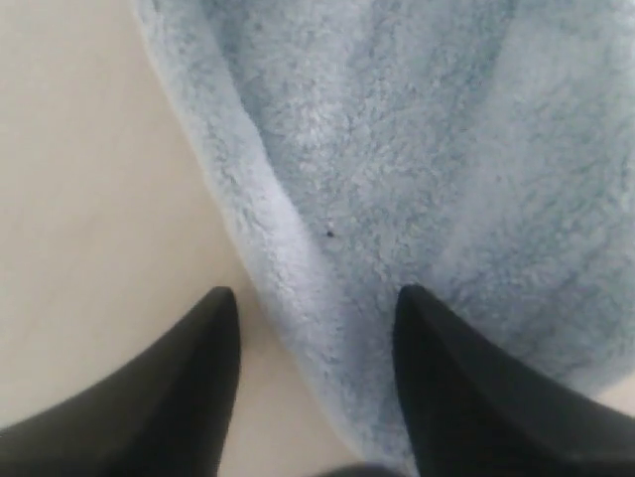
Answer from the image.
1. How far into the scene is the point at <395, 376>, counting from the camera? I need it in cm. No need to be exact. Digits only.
12
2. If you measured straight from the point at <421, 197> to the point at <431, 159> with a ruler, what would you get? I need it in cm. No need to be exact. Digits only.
1
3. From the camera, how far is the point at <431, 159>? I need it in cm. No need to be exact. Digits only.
12
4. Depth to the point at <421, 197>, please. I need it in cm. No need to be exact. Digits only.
12
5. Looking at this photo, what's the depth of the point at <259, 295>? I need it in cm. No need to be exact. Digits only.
12
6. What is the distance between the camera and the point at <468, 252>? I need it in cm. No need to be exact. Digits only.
11
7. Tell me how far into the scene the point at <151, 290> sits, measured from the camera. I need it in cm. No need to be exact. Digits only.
12
